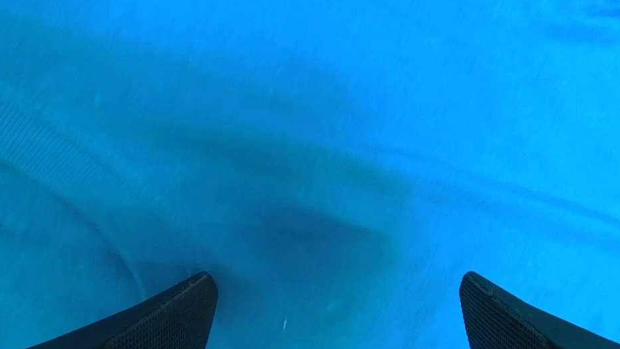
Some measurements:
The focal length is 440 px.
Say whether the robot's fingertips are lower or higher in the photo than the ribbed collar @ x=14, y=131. lower
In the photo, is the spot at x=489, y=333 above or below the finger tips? below
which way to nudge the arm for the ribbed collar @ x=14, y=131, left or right left
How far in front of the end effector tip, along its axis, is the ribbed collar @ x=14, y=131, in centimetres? approx. 2.0 cm
